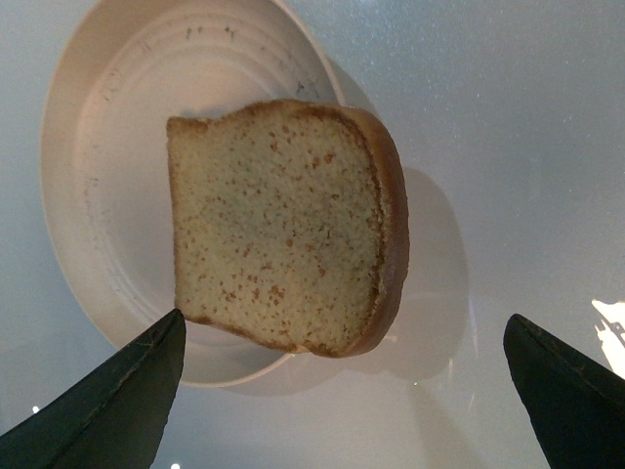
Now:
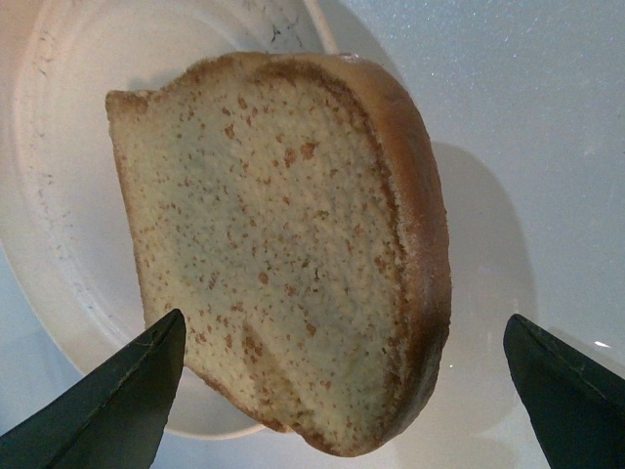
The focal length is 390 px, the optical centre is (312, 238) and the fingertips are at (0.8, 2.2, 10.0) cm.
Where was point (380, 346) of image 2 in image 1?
[367, 272]
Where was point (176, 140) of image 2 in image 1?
[228, 152]
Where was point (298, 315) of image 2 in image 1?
[314, 263]
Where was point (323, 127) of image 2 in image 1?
[339, 145]
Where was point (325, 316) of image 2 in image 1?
[332, 260]
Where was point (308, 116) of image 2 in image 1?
[330, 138]
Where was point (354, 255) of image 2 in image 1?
[354, 219]
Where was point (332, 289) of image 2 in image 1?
[338, 242]
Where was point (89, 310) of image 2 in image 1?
[117, 292]
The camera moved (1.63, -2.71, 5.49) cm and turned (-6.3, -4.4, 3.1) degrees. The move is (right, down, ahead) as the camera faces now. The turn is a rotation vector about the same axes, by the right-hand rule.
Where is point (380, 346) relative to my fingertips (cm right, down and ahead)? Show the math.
Match in image 1: (367, 272)
Lens distortion: small
Without the rotation = (367, 272) rotated by (6.3, 4.4, -3.1) degrees = (398, 225)
Disparity in y = 225 − 346 = -121 px
Pixels from centre = 225 − 238 = -13 px
Depth = (focal length × move down − pixels from centre × move ahead) / disparity = (390 × (-2.71) − (-13) × 5.49) / (-121) = (-1056.9 − (-71.37)) / (-121) = -985.53 / (-121) = 8.1 cm
Right of the camera = (x − centre x) × depth / focal length = (380 − 312) × 8.1 / 390 = 1.4 cm
Down from the camera = (y − centre y) × depth / focal length = (346 − 238) × 8.1 / 390 = 2.2 cm
From the fingertips = (right, down, depth) − fingertips = (1.4, 2.2, 8.1) − (0.8, 2.2, 10.0) = (0.6, 0.0, -1.9) cm
Between the fingers? yes
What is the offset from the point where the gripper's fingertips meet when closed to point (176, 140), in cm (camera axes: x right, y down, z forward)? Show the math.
Match in image 1: (228, 152)
Lens distortion: small
Without the rotation = (228, 152) rotated by (6.3, 4.4, -3.1) degrees = (251, 111)
Disparity in x = 251 − 176 = 75 px
Pixels from centre = 251 − 312 = -61 px
Depth = (focal length × move right − pixels from centre × move ahead) / disparity = (390 × 1.63 − (-61) × 5.49) / 75 = (635.7 − (-334.89)) / 75 = 970.59 / 75 = 12.9 cm
Right of the camera = (x − centre x) × depth / focal length = (176 − 312) × 12.9 / 390 = -4.5 cm
Down from the camera = (y − centre y) × depth / focal length = (140 − 238) × 12.9 / 390 = -3.2 cm
From the fingertips = (right, down, depth) − fingertips = (-4.5, -3.2, 12.9) − (0.8, 2.2, 10.0) = (-5.3, -5.4, 2.9) cm
Between the fingers? no
